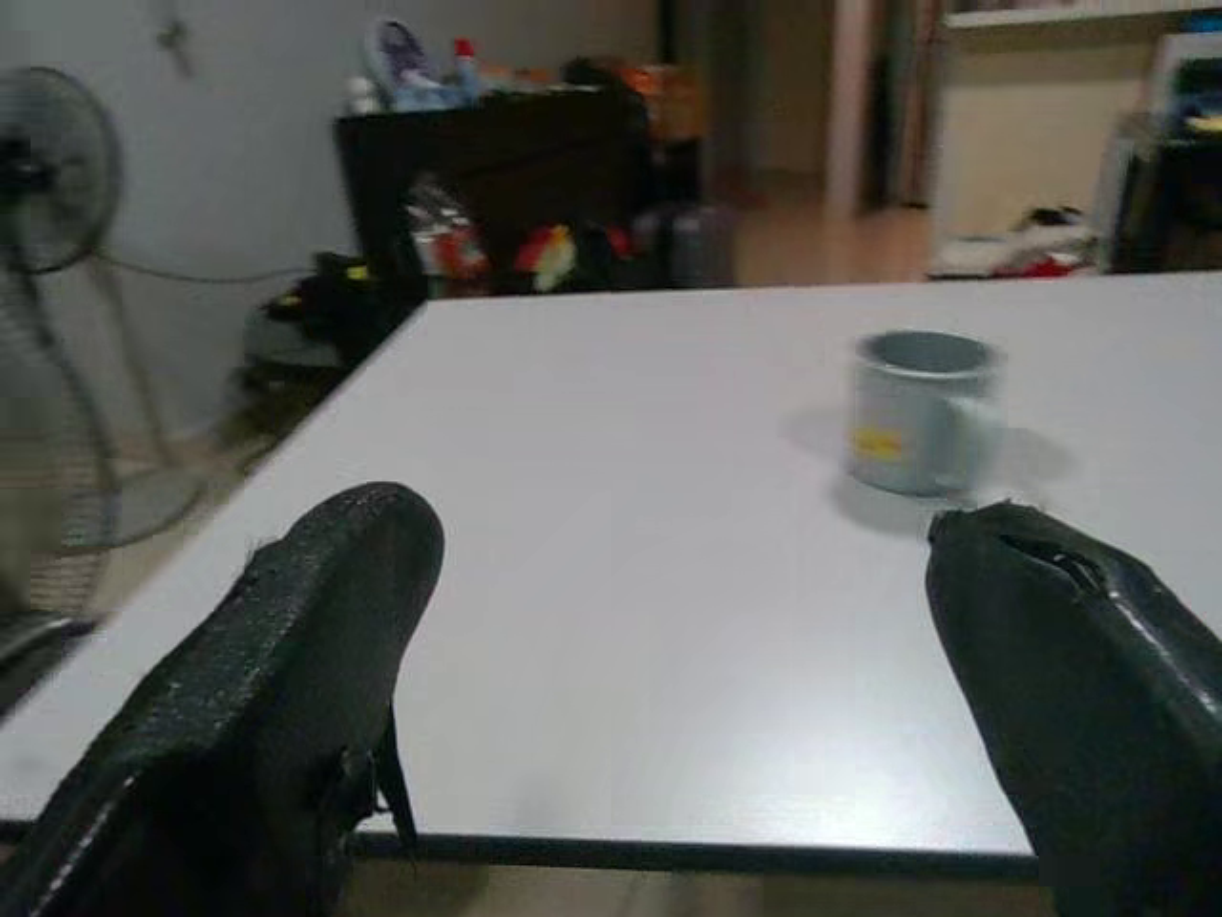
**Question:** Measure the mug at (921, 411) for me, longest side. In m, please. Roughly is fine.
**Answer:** Probably 0.09m.

